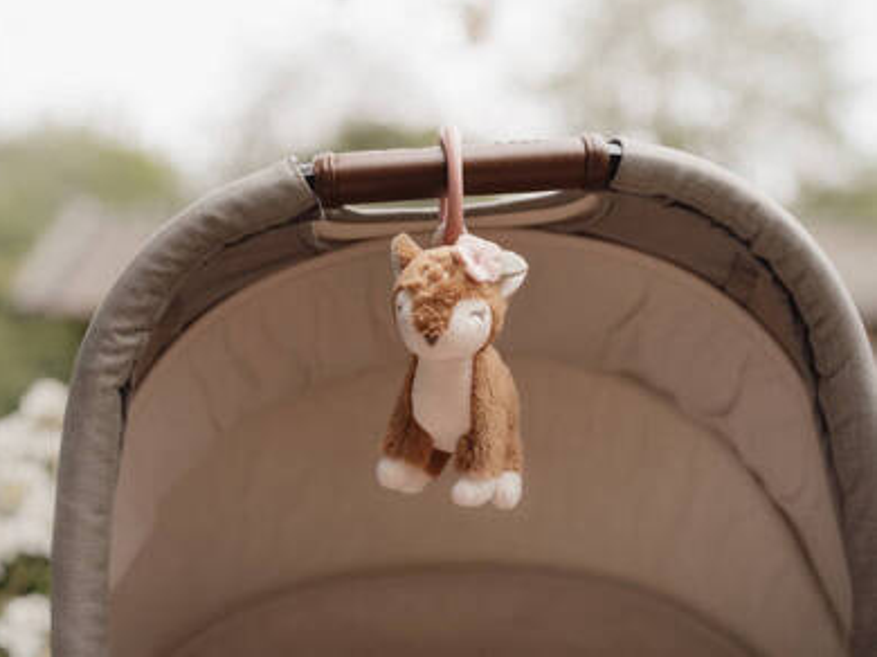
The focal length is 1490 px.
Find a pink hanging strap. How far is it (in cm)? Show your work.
Position in the image: (453, 187)
Opposite edges: (450, 244), (453, 127)
Size in the image = √((453 − 450)² + (244 − 127)²) = 117 px
Real size ≈ 6.4 cm
Depth = focal length × real size / size in the image = 1490 × 6.4 / 117 = 81.5 cm
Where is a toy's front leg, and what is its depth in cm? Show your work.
Position in the image: (408, 446)
Opposite edges: (410, 361), (410, 491)
Size in the image = 491 − 361 = 130 px
Real size ≈ 7.5 cm
Depth = focal length × real size / size in the image = 1490 × 7.5 / 130 = 86.0 cm
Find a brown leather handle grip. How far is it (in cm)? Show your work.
Position in the image: (475, 169)
Opposite edges: (309, 181), (617, 158)
Size in the image = √((617 − 309)² + (181 − 158)²) = 309 px
Real size ≈ 16.7 cm
Depth = focal length × real size / size in the image = 1490 × 16.7 / 309 = 80.5 cm
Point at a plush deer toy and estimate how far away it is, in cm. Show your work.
Position in the image: (455, 372)
Opposite edges: (457, 502), (459, 237)
Size in the image = √((459 − 457)² + (502 − 237)²) = 265 px
Real size ≈ 14.5 cm
Depth = focal length × real size / size in the image = 1490 × 14.5 / 265 = 81.5 cm
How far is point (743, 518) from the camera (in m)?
1.04
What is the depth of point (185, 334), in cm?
94.9
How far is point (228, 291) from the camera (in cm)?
96.2
